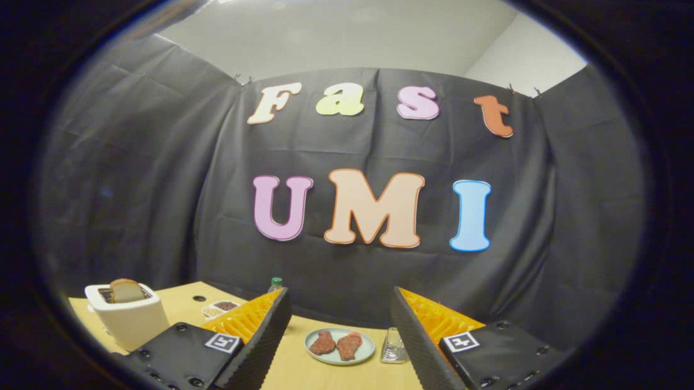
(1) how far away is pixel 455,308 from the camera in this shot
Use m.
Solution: Depth: 0.590 m.
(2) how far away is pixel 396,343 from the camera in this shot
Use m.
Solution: Depth: 0.395 m.
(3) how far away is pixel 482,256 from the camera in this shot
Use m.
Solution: Depth: 0.622 m.
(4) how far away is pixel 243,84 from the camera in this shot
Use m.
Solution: Depth: 1.241 m.
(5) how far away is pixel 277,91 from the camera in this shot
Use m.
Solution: Depth: 1.003 m.
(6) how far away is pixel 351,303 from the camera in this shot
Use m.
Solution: Depth: 0.674 m.
